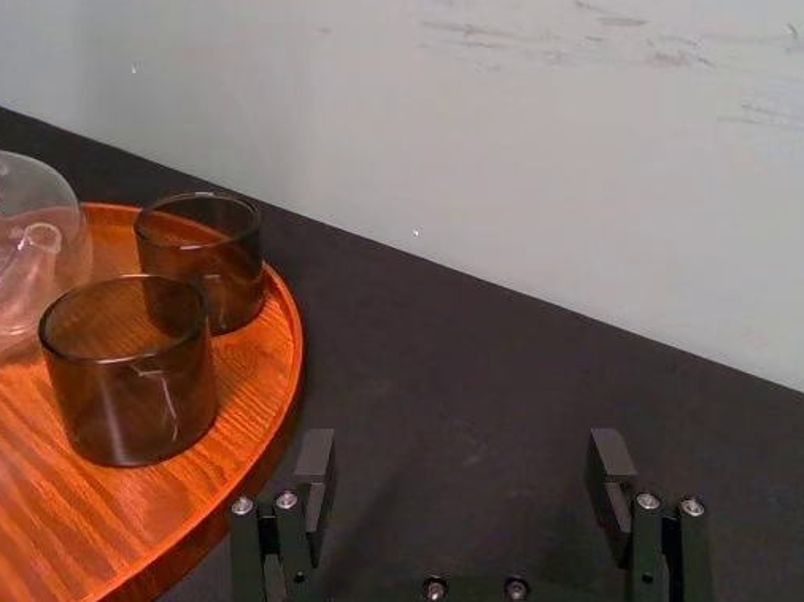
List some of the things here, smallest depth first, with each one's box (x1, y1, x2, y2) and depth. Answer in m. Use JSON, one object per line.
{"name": "brown glass cup", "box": [38, 275, 218, 467], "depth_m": 0.242}
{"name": "brown glass cup", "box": [135, 192, 265, 334], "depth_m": 0.371}

